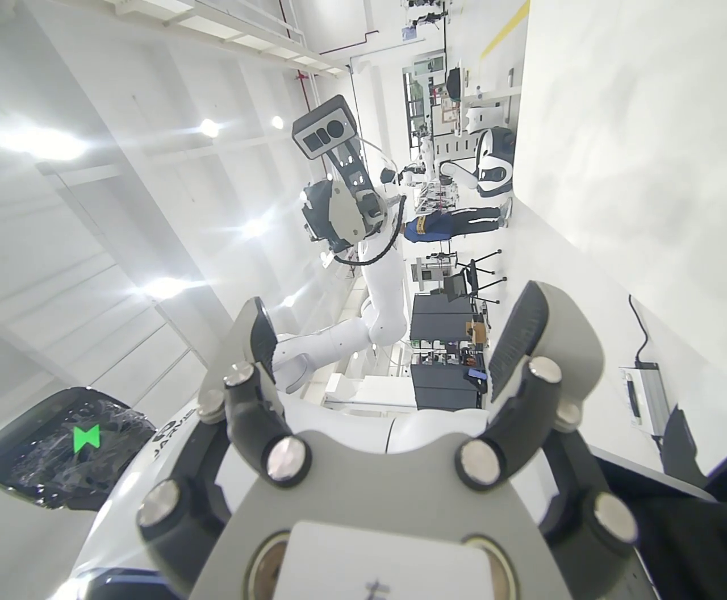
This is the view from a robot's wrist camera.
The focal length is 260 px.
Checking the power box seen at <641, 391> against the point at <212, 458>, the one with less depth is the point at <212, 458>.
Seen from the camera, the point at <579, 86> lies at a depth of 0.30 metres.
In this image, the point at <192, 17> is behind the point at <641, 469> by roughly 3.72 metres.
